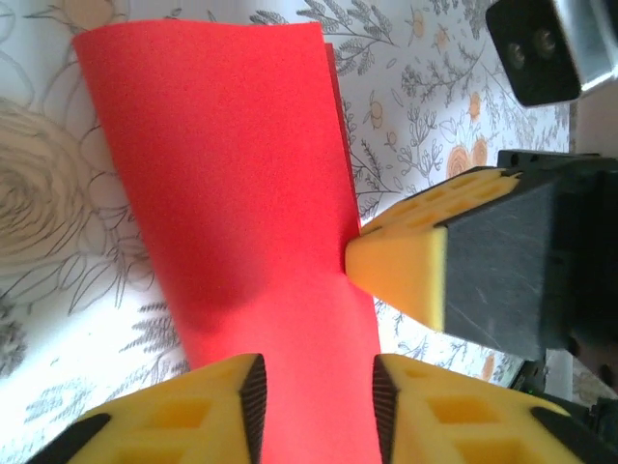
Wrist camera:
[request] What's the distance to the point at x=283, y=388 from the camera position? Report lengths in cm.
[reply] 13.5
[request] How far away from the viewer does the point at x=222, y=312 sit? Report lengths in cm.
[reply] 11.8
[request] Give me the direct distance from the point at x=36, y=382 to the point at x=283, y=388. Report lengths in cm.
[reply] 7.4
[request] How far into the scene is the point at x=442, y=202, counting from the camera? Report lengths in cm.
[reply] 13.4
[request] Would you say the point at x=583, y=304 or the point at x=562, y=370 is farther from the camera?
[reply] point at x=562, y=370
